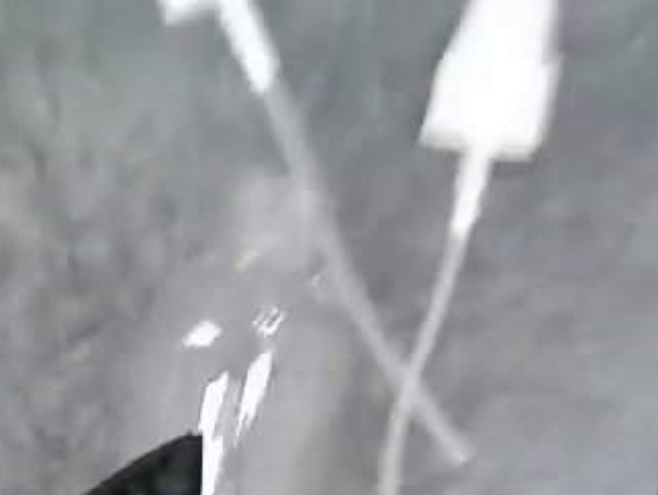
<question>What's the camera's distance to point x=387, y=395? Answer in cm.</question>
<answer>21.4 cm</answer>
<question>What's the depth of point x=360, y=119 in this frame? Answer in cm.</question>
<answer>19.8 cm</answer>
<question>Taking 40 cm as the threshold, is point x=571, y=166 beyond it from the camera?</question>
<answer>no</answer>
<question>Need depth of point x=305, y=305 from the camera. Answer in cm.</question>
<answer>20.7 cm</answer>
